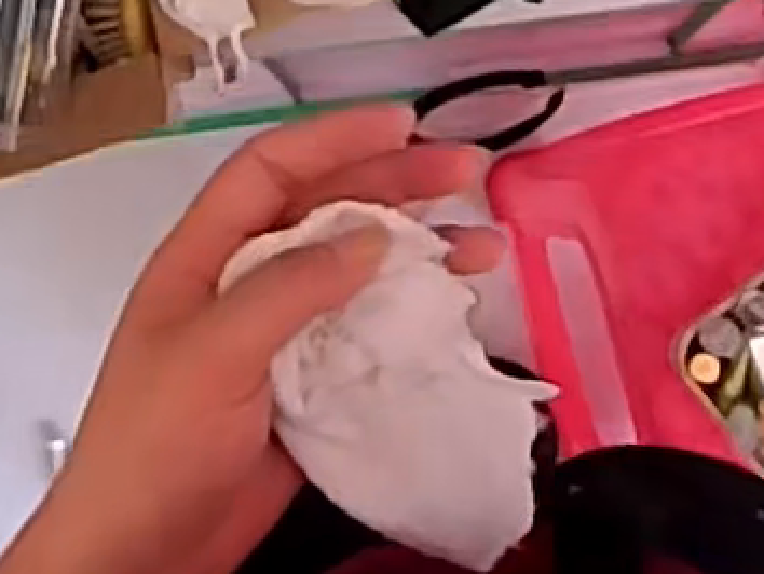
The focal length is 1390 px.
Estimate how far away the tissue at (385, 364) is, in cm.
37.4
